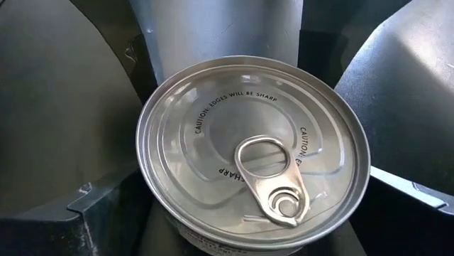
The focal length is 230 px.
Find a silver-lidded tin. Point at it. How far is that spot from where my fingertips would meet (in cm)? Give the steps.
Where the fingertips would meet: pixel (248, 167), depth: about 10.9 cm
Silver-lidded tin: pixel (238, 98), depth: about 10.1 cm
Ahead = object depth - fingertip depth = 10.1 - 10.9 = -0.8 cm
Right of the fingertips: about -0.5 cm
Down from the fingertips: about -3.1 cm
Distance = sqrt(ahead^2 + right^2 + down^2) = sqrt((-0.8)^2 + (-0.5)^2 + (-3.1)^2) = 3.2 cm
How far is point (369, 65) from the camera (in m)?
0.194
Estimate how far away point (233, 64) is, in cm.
10.6
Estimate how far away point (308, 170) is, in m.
0.085
